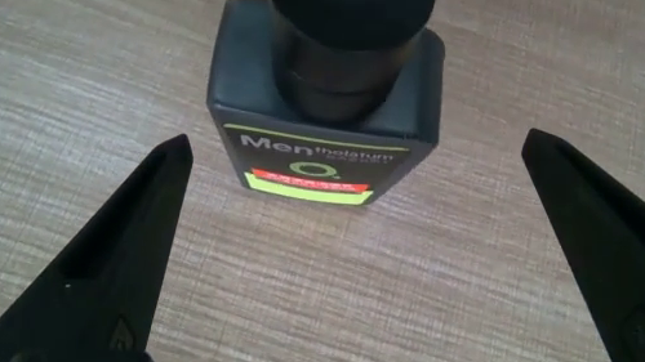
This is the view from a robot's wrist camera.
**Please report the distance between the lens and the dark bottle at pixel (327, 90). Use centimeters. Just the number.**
9

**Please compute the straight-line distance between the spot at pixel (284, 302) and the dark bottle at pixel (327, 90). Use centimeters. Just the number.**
13

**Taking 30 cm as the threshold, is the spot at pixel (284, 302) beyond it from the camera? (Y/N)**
N

